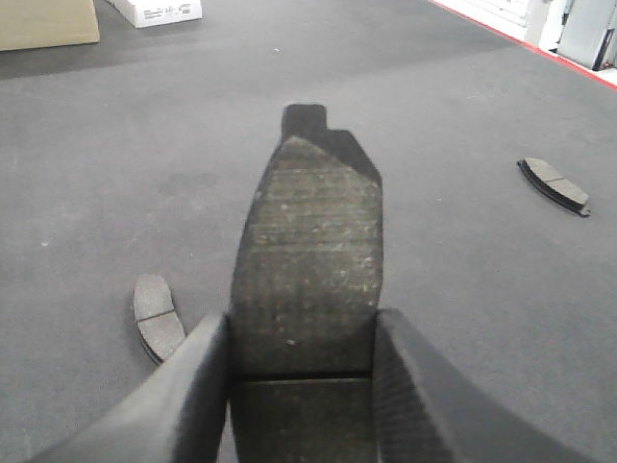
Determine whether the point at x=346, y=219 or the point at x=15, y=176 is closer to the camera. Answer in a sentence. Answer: Comparing how far the point at x=346, y=219 and the point at x=15, y=176 are from the camera, the nearer is the point at x=346, y=219.
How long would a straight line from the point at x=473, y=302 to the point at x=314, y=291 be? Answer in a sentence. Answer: As the crow flies, the point at x=473, y=302 to the point at x=314, y=291 is 0.402 metres.
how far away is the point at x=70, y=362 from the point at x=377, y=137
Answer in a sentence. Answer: Taking depth into account, the point at x=377, y=137 and the point at x=70, y=362 are 0.474 metres apart.
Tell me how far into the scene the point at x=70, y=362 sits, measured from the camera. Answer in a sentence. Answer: From the viewpoint of this photo, the point at x=70, y=362 is 0.417 metres away.
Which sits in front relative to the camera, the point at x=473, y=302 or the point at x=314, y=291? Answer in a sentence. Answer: Between the point at x=314, y=291 and the point at x=473, y=302, the nearer to the camera turns out to be the point at x=314, y=291.
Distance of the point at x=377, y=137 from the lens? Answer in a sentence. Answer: The estimated depth of the point at x=377, y=137 from the camera is 0.711 metres.
